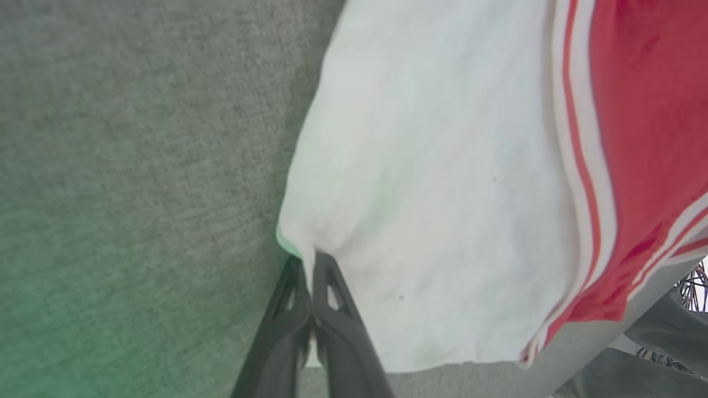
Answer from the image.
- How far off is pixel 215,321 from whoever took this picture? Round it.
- 0.08 metres
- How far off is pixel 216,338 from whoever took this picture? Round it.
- 0.08 metres
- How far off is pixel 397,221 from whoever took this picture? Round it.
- 0.11 metres
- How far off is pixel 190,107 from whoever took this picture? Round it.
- 0.07 metres
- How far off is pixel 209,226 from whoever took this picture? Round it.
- 0.07 metres
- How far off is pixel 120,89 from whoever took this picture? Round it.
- 0.06 metres
